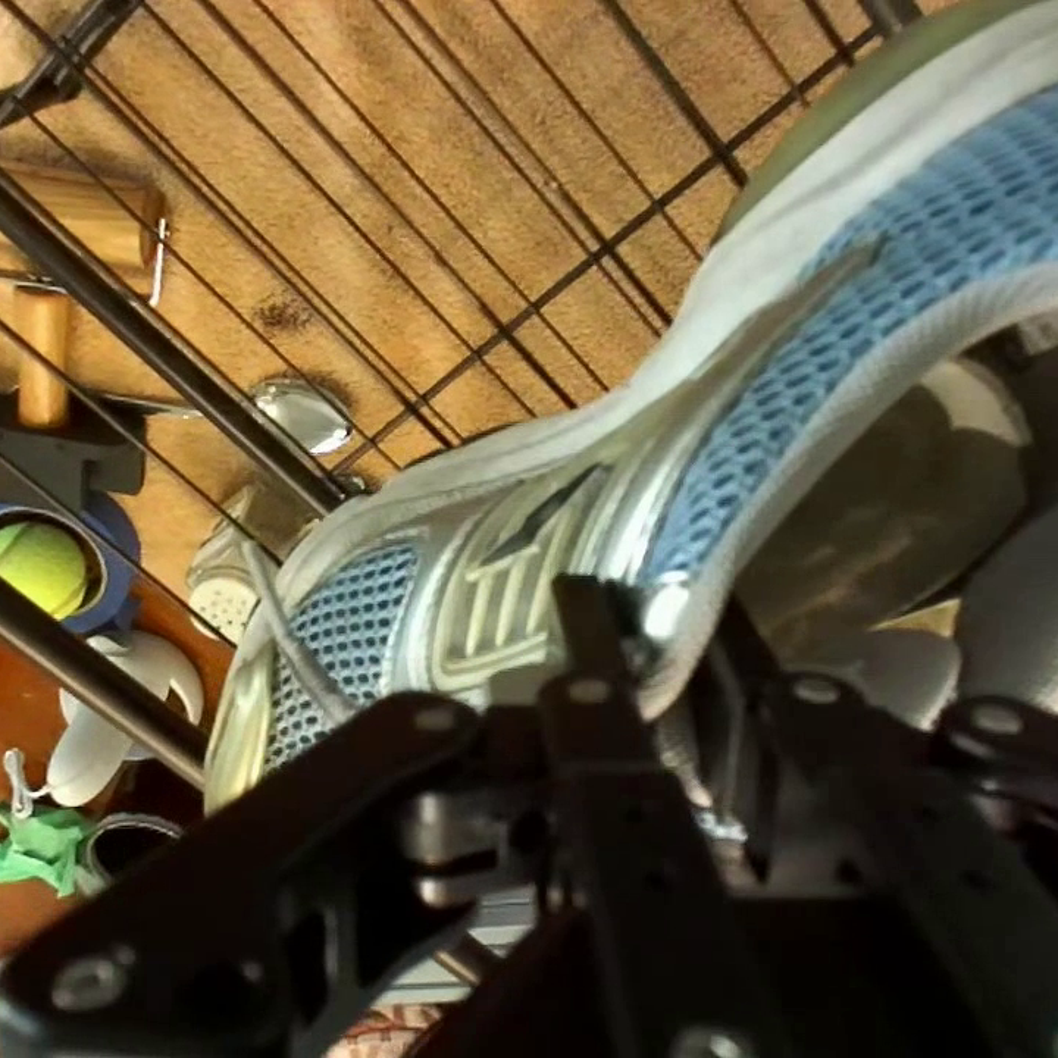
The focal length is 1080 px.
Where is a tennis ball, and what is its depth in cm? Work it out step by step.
Pixel: (34, 556)
Opposite edges: (1, 528), (85, 595)
Span in the image = √((85 - 1)² + (595 - 528)²) = 107 px
True span ≈ 6.1 cm
Distance = focal length × true span / span in the image = 1080 × 6.1 / 107 = 61.6 cm
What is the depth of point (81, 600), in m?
0.65
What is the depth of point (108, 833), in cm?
69.6
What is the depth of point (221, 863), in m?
0.10
